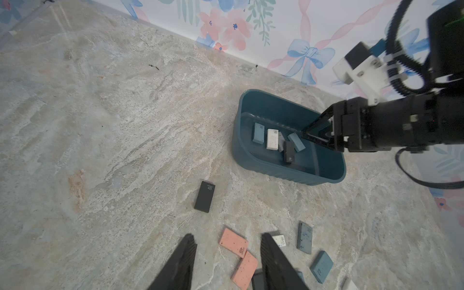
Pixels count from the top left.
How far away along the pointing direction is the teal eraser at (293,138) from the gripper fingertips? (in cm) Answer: 30.3 cm.
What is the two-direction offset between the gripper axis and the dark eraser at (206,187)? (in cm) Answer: It's 3.8 cm left and 9.7 cm down in the gripper's frame.
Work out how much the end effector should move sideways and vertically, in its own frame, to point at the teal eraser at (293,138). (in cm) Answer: The sideways and vertical offset from the gripper's axis to the teal eraser at (293,138) is 16.0 cm right and 7.4 cm down.
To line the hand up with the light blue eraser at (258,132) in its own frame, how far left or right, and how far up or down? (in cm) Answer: Shift 6.7 cm right and 5.0 cm down.
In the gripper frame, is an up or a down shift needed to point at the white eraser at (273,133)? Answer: The gripper should go down.
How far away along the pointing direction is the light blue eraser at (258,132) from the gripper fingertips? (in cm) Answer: 28.1 cm.
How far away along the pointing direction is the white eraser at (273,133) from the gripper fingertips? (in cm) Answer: 28.3 cm.
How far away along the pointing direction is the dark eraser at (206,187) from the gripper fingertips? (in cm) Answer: 15.8 cm.
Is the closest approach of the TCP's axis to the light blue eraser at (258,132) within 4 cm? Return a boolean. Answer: false
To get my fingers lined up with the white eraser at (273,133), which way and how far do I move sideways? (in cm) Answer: About 10.1 cm right.
